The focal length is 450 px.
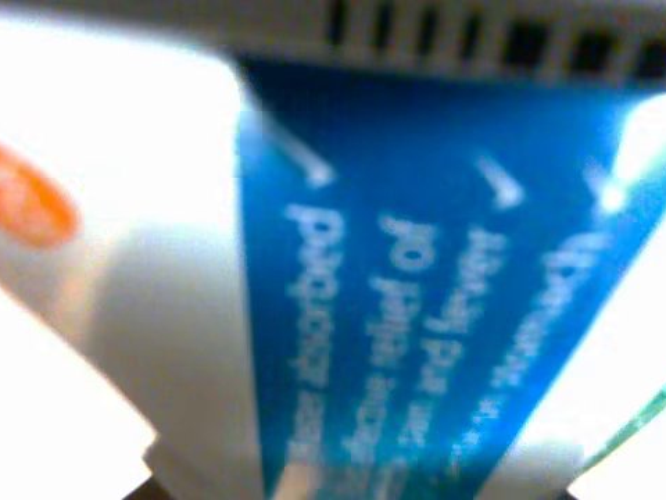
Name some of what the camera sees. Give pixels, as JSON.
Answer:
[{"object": "white carton", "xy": [391, 278]}]

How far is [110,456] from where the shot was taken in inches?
9.13

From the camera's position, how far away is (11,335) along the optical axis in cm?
19.4

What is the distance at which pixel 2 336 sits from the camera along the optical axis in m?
0.194

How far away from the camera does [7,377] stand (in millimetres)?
203
